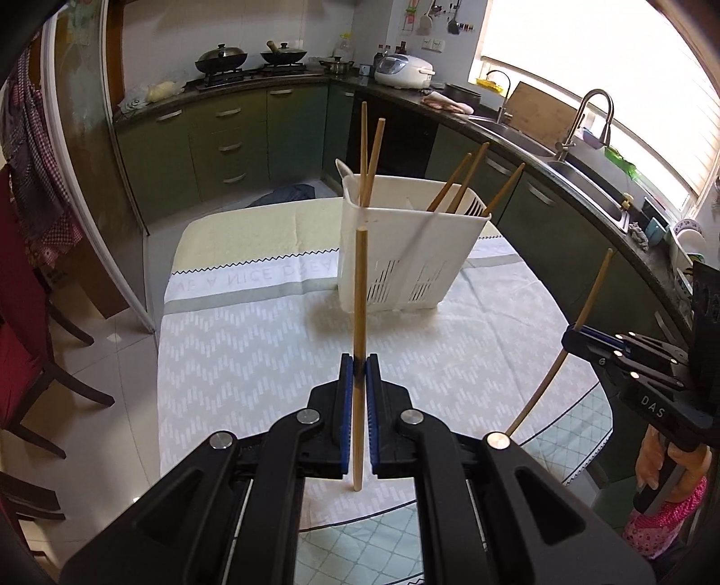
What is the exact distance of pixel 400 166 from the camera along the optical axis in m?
1.221

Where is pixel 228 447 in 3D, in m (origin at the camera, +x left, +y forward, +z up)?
(0.035, 0.061, -0.041)

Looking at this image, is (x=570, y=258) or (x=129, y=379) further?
(x=129, y=379)

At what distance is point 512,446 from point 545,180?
36.38 inches

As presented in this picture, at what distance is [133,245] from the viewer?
3.508 ft

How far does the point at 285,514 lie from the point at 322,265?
0.363m

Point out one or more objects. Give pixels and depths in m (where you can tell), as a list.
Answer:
- white slotted utensil holder [405,251]: 0.268 m
- wooden chopstick [358,293]
- sink [587,184]
- white patterned cloth [252,341]: 0.305 m

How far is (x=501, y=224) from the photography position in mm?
904

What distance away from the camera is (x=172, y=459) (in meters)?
0.201

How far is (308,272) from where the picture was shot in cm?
38.3

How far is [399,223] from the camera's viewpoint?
0.777ft

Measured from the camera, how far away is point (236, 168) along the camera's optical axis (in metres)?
1.460

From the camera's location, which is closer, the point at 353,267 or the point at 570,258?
the point at 353,267

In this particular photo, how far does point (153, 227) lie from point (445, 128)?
1727 millimetres

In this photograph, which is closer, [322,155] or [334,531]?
[334,531]

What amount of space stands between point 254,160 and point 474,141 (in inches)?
50.47

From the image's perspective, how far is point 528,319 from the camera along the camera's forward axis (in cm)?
37.9

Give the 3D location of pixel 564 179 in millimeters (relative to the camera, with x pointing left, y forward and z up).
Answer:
(-678, 661, 379)
